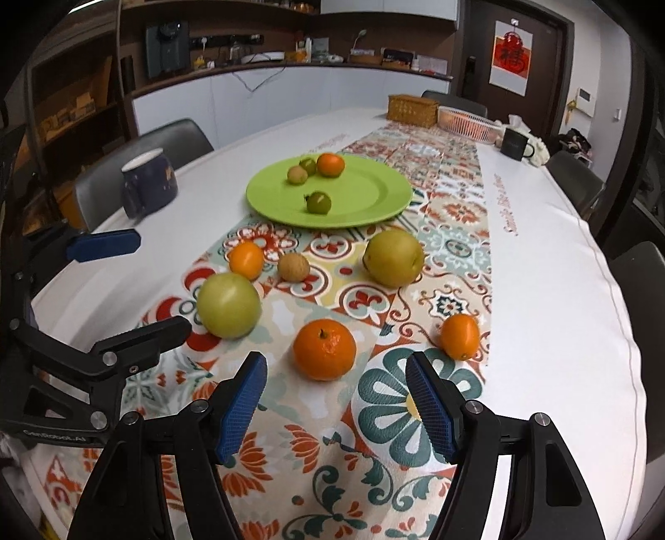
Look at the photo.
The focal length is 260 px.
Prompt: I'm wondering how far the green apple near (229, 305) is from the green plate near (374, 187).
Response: 26.3 centimetres

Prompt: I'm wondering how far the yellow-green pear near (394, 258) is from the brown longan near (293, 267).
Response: 8.1 centimetres

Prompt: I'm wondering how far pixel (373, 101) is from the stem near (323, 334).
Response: 201.7 centimetres

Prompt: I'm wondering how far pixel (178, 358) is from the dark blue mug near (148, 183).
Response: 28.2 centimetres

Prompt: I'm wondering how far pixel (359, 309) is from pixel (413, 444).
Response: 11.2 centimetres

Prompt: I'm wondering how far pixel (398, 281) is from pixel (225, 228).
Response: 20.8 centimetres

